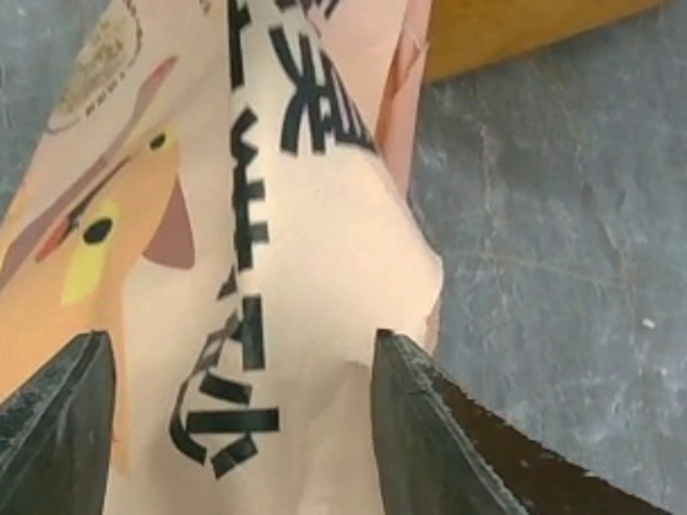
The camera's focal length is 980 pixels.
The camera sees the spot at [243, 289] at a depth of 15.4 centimeters.
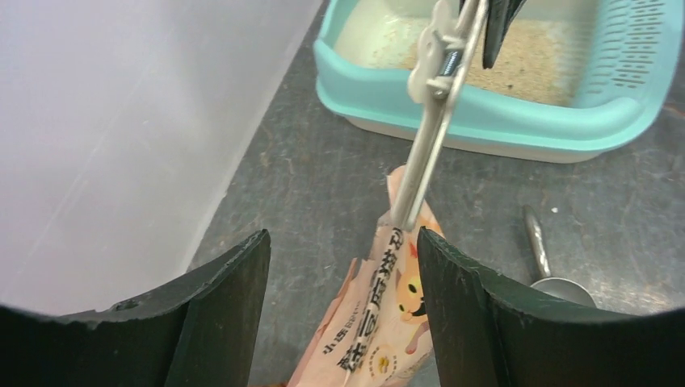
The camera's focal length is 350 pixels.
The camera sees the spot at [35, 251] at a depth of 44.7 centimeters.
